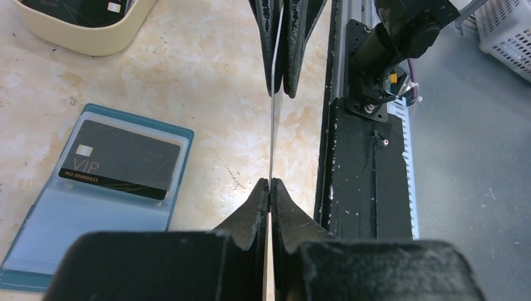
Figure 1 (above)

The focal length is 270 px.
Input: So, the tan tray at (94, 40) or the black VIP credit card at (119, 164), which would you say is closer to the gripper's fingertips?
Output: the black VIP credit card
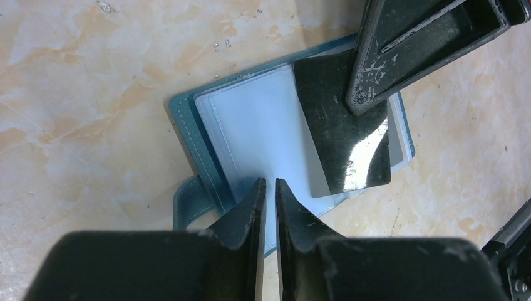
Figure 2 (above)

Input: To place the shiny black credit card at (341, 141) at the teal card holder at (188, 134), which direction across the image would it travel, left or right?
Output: left
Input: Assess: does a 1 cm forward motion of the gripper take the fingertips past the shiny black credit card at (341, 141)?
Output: no
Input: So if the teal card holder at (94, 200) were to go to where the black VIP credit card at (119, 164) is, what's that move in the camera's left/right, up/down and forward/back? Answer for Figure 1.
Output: 1.3 cm to the right; 2.9 cm up; 1.5 cm forward
